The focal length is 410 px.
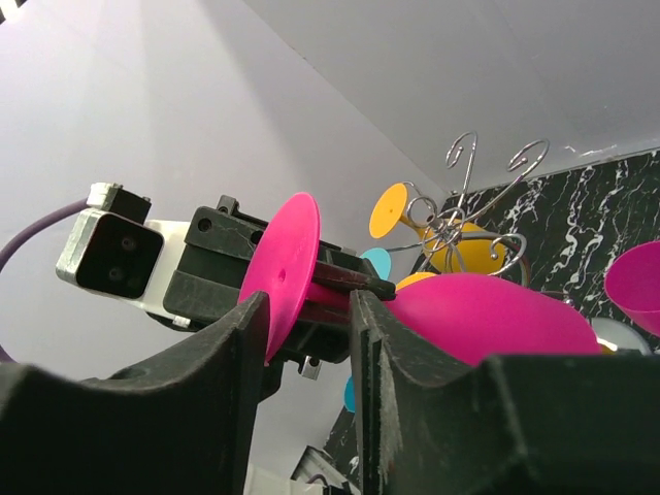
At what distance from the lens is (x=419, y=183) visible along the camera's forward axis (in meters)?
1.084

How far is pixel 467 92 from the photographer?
2.642ft

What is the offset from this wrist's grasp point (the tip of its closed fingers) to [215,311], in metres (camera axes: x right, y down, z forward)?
(-0.051, 0.014, 0.059)

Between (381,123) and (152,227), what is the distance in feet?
2.821

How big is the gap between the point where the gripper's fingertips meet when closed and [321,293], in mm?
26

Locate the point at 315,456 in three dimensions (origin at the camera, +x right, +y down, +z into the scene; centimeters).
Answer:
(-3.4, 44.4, 87.4)

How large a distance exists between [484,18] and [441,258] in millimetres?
470

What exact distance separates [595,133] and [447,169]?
0.356m

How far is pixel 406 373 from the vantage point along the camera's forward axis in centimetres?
7.0

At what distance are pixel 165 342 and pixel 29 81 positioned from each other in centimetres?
51.4

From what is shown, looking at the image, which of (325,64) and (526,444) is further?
(325,64)

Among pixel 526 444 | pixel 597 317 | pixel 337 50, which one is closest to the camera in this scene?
pixel 526 444

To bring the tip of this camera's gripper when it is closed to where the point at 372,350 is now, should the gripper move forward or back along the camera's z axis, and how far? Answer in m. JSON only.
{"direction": "back", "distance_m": 0.058}

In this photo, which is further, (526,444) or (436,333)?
(436,333)

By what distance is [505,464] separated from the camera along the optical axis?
0.034m

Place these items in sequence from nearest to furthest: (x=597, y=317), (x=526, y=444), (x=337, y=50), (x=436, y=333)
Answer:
(x=526, y=444) → (x=436, y=333) → (x=597, y=317) → (x=337, y=50)

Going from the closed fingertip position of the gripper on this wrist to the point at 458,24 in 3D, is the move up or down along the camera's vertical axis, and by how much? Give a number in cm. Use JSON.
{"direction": "up", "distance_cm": 41.1}

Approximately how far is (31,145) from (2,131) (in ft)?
0.140

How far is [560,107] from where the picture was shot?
0.729 metres

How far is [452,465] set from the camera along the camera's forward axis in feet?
0.156

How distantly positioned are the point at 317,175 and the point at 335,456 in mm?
609

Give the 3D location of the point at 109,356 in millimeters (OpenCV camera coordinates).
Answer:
(-403, 191, 734)

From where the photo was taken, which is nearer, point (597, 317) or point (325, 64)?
point (597, 317)

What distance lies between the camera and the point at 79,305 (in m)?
0.715

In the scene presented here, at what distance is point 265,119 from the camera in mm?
889

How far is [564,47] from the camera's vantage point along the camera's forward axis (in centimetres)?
64.1

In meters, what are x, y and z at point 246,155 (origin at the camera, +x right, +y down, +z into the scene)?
(-0.179, -0.205, 0.866)
